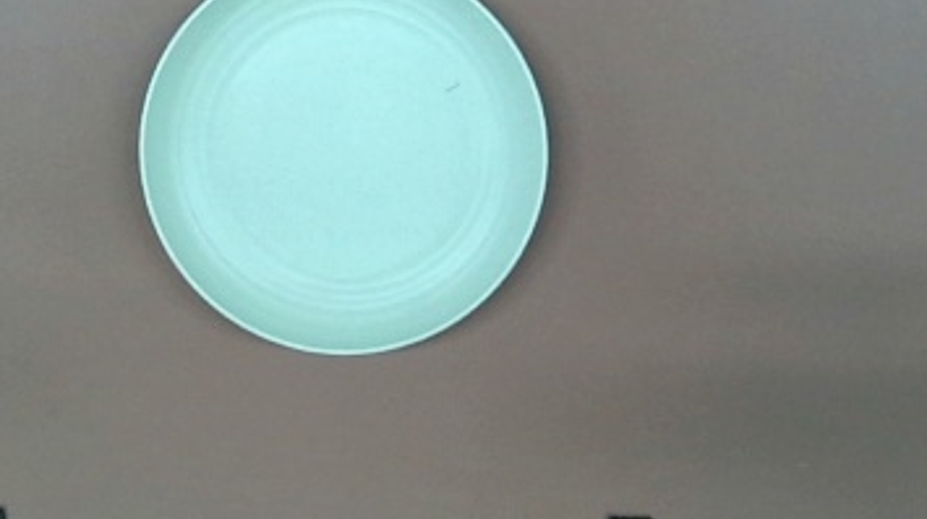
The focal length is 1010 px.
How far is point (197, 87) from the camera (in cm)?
57.1
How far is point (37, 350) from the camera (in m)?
0.613
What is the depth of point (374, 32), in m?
0.567
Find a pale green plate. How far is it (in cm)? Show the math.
Position in the image: (343, 157)
Opposite edges: (142, 152), (547, 152)
Size in pixels = 547 - 142 = 405 px
Actual size ≈ 22.8 cm
Depth = focal length · actual size / size in pixels = 1010 · 22.8 / 405 = 56.9 cm
